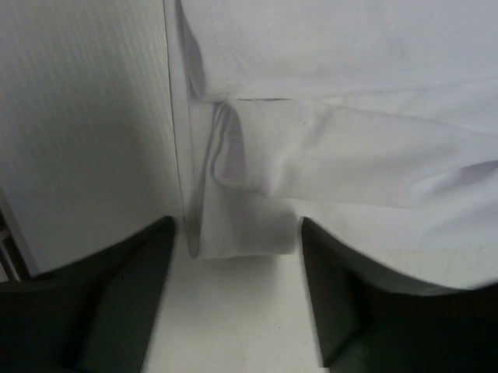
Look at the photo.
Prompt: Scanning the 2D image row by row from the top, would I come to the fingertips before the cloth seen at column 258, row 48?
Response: No.

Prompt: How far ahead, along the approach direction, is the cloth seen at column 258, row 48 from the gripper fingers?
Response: 2.0 inches.

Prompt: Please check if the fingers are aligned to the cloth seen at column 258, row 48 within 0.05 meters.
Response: No.

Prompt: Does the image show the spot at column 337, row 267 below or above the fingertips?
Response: Below.

